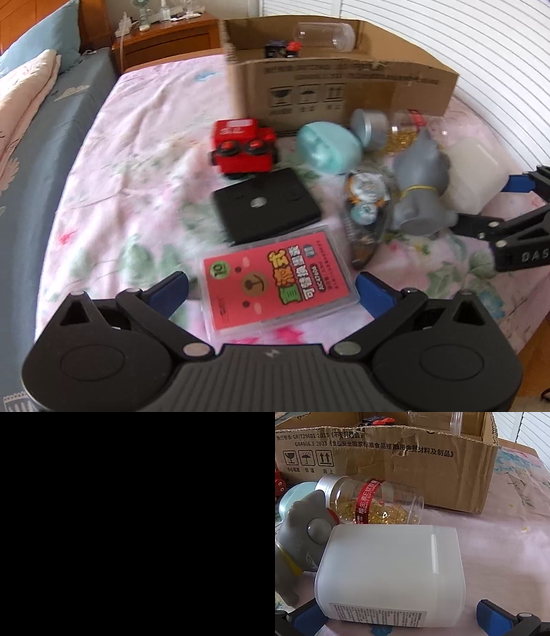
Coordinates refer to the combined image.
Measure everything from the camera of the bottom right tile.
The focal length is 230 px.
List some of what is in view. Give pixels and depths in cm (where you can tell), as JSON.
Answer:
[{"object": "open cardboard box", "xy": [381, 460], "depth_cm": 20.4}, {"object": "white plastic bottle", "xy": [390, 576], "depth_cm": 11.9}, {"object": "capsule bottle", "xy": [375, 502], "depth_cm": 17.2}, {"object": "clear jar", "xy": [435, 417]}]

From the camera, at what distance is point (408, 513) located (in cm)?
17.0

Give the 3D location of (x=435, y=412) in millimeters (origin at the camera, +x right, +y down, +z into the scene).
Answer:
(40, -193, 358)

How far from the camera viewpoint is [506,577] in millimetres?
168

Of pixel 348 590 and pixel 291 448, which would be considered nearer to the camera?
pixel 348 590

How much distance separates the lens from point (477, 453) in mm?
177

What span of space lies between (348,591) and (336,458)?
14.8 centimetres

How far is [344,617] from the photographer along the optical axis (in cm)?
12.3

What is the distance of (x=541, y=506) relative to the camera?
0.245 meters

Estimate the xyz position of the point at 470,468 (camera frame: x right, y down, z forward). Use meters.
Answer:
(0.049, -0.047, 0.187)

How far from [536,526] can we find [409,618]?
169 mm

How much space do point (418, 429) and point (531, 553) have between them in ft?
0.476

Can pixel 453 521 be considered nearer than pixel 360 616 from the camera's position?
No

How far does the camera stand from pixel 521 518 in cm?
22.5

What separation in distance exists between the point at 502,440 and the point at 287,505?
41.4cm

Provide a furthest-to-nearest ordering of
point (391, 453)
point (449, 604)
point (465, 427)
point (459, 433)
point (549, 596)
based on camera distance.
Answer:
point (465, 427) > point (459, 433) > point (391, 453) > point (549, 596) > point (449, 604)

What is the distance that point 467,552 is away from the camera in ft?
0.613

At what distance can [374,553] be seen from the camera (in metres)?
0.130
